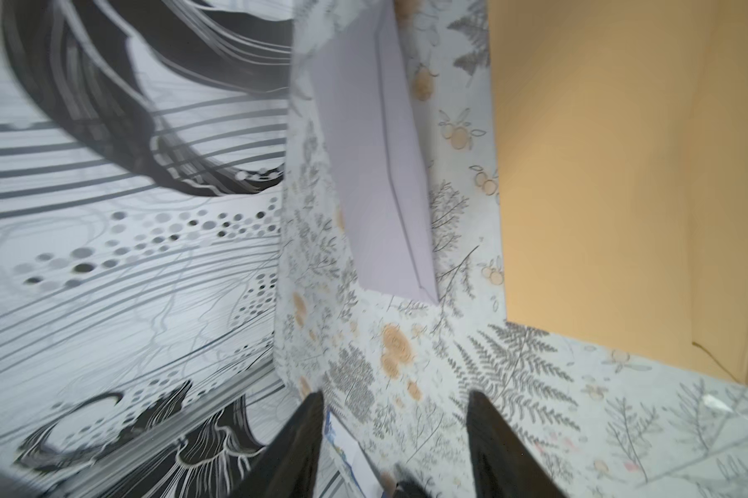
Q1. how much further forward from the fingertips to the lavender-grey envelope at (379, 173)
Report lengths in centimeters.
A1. 19

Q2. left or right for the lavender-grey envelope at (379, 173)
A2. left

